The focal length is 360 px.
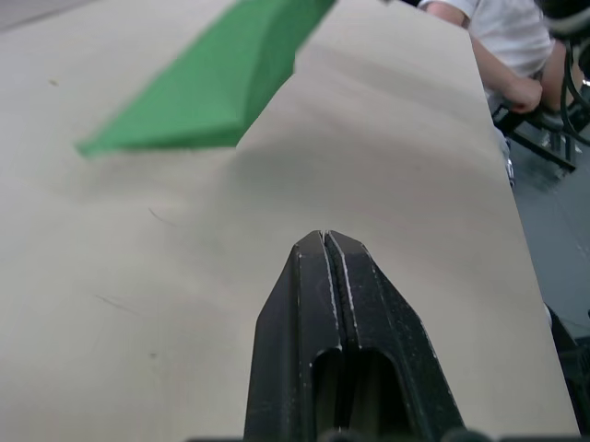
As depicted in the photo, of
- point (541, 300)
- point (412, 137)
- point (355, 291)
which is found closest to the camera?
point (355, 291)

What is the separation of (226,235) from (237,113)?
0.209ft

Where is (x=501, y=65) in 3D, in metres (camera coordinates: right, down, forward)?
(0.513, -0.372, 0.887)

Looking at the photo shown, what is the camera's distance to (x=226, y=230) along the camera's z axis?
196 mm

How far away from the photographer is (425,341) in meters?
0.06

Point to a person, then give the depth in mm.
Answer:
(501,46), 917 mm

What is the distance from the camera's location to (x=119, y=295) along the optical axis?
0.16 m

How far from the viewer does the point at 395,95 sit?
368mm

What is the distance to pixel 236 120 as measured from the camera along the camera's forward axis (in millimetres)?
167

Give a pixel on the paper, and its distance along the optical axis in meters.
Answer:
[212,83], 0.167 meters

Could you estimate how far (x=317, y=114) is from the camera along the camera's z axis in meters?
0.30

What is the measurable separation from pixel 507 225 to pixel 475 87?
0.25 meters

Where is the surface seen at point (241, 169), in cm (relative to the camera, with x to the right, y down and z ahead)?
(-3.3, -3.0, 23.0)

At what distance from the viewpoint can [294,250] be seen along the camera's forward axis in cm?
8.3

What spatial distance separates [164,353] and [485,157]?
31.1 cm

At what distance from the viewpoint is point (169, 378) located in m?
0.14

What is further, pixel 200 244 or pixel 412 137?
pixel 412 137

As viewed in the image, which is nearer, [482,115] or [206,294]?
[206,294]

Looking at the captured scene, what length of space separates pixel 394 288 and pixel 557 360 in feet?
0.61
